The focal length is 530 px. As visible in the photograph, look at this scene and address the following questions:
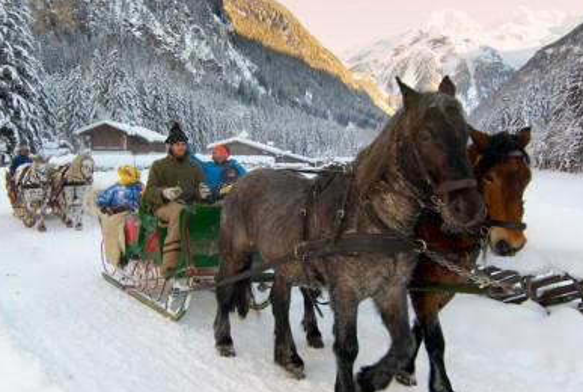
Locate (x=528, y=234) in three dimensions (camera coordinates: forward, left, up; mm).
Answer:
(6417, -2835, -464)

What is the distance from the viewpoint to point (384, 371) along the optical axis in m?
3.88

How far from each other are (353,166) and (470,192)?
1158 mm

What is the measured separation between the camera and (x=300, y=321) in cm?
685

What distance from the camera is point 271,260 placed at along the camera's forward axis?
15.3 ft

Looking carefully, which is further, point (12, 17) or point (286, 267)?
point (12, 17)

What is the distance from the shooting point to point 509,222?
147 inches

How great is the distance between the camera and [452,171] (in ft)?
10.6

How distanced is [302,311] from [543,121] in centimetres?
7208

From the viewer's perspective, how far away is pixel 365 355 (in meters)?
5.44

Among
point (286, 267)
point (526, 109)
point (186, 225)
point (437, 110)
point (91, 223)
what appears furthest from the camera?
point (526, 109)

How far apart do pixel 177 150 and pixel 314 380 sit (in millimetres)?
3581

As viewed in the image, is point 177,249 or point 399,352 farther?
point 177,249

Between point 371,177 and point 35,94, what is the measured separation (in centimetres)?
3532

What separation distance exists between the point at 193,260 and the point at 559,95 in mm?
49580

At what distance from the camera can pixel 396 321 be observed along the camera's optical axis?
388cm

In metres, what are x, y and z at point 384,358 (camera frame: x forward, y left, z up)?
(3.92, -0.69, -1.19)

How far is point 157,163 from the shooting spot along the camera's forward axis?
6989mm

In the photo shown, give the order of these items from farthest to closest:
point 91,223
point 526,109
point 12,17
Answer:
point 526,109 > point 12,17 > point 91,223

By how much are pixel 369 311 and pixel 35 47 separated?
35.5m

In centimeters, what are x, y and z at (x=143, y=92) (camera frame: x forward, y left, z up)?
(6691, 1869, 1302)

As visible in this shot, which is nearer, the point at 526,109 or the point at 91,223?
the point at 91,223

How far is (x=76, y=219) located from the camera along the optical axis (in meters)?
13.9
